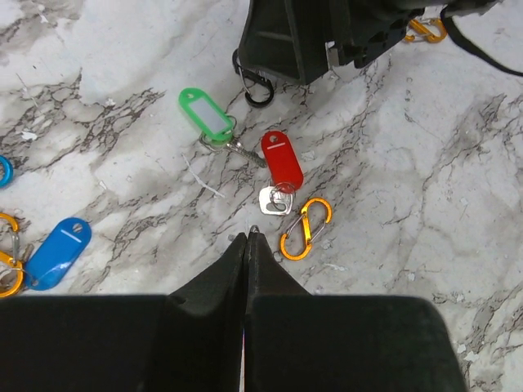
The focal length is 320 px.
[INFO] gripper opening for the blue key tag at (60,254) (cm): 2.3
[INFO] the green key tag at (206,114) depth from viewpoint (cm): 22.9
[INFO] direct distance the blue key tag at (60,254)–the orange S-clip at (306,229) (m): 0.163
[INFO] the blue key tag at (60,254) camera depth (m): 0.199
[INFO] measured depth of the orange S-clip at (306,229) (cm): 23.3
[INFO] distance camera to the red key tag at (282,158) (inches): 9.3
